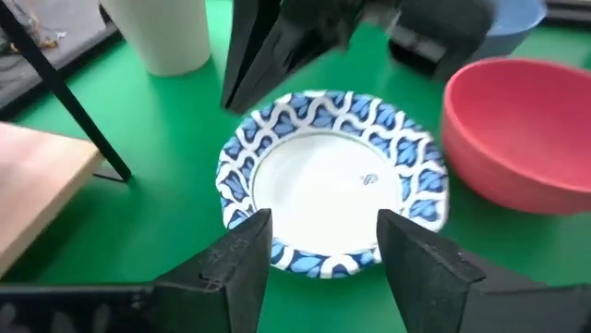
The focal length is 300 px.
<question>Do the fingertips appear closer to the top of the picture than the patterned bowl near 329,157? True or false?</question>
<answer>false</answer>
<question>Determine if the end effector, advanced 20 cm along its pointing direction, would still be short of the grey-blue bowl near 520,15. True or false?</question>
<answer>true</answer>
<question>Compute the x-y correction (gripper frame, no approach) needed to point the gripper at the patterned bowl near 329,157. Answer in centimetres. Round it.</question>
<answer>right by 2 cm, down by 3 cm</answer>
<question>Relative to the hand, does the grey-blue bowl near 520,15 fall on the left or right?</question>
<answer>right</answer>
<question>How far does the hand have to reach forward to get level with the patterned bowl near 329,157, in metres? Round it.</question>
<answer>0.18 m</answer>
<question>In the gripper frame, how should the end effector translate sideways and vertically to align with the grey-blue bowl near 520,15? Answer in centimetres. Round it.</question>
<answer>right by 26 cm, up by 11 cm</answer>
